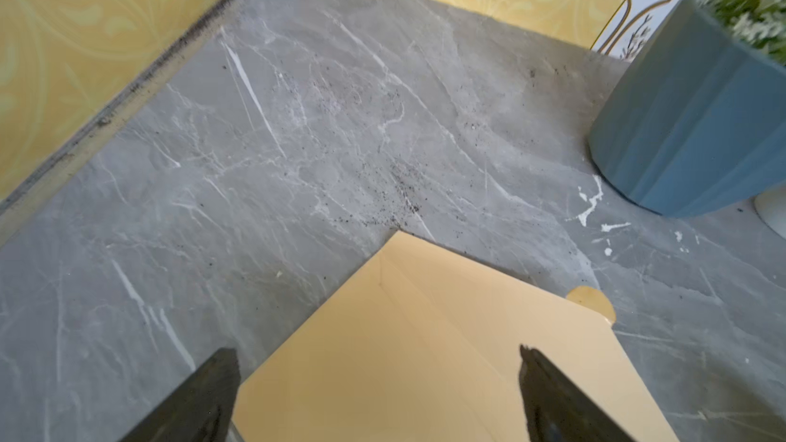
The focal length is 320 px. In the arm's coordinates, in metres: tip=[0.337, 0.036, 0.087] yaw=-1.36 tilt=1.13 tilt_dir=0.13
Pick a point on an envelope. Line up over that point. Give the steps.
Envelope: at (387, 393)
Spot straight below the gripper: (346, 397)
Error right in the image ≈ 0.021 m
Error up in the image ≈ 0.002 m
Image right, in the arm's axes = (cos(yaw), sin(yaw)) = (cos(-1.36), sin(-1.36)) = (0.209, -0.978)
Image up, in the arm's axes = (-sin(yaw), cos(yaw)) = (0.978, 0.209)
Move = error right × image right + error up × image up = 0.021 × (0.209, -0.978) + 0.002 × (0.978, 0.209) = (0.006, -0.020) m
New position = tip + move = (0.337, 0.036) + (0.006, -0.020) = (0.343, 0.016) m
Length of the move = √(0.006² + (-0.020)²) = 0.021 m
Lined up already (within 0.02 m)? 0.021 ≥ 0.02, so no
